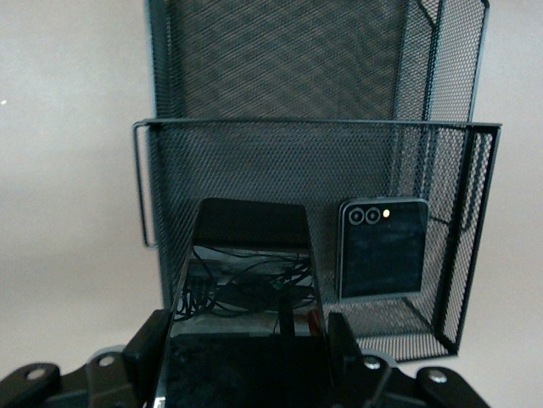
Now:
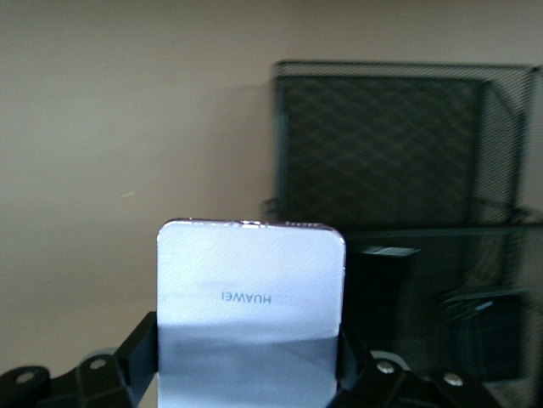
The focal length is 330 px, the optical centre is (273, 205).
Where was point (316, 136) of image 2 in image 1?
[221, 40]
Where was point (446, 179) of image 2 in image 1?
[366, 96]
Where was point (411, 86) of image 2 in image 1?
out of view
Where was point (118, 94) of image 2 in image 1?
out of view
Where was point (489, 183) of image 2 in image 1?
[408, 99]
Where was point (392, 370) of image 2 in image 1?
on the gripper
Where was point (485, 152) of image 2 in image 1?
[405, 66]
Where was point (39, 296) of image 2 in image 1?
out of view
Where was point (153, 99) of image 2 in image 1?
out of view
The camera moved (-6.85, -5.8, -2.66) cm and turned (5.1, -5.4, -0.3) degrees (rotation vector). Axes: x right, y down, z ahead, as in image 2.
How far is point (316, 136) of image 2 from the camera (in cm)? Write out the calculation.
In image 1: (221, 40)
Lens distortion: small
Without the rotation = (221, 40) rotated by (-5.1, 5.4, 0.3) degrees = (255, 76)
Shift in x = 255 − 316 = -61 px
Pixels from centre = 255 − 273 = -18 px
Depth = (focal length × move right − pixels from centre × move ahead) ÷ shift = (330 × (-6.85) − (-18) × (-2.66)) ÷ (-61) = (-2260.5 − 47.88) ÷ (-61) = -2308.38 ÷ (-61) = 37.8 cm
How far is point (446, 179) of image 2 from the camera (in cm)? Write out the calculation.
In image 1: (366, 96)
Lens distortion: small
Without the rotation = (366, 96) rotated by (-5.1, 5.4, 0.3) degrees = (398, 125)
Shift in y = 125 − 179 = -54 px
Pixels from centre = 125 − 205 = -80 px
Depth = (focal length × move down − pixels from centre × move ahead) ÷ shift = (330 × (-5.8) − (-80) × (-2.66)) ÷ (-54) = (-1914 − 212.8) ÷ (-54) = -2126.8 ÷ (-54) = 39.4 cm
